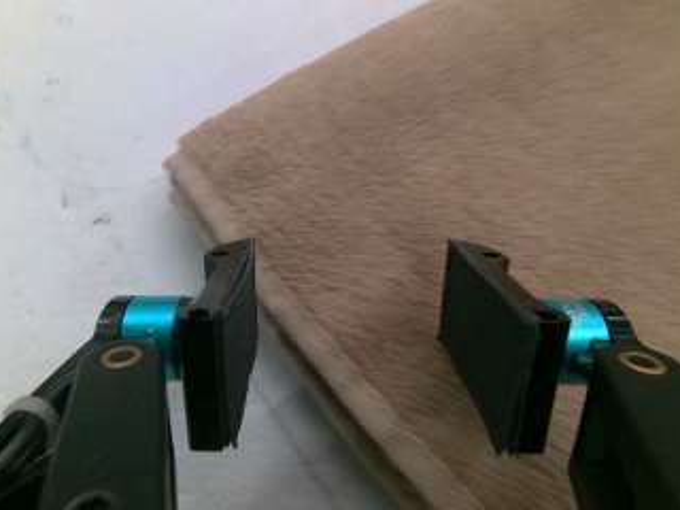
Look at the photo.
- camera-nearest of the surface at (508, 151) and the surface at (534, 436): surface at (534, 436)
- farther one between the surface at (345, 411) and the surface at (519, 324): surface at (345, 411)
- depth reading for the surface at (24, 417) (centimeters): 5.9
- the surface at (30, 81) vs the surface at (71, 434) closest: surface at (71, 434)
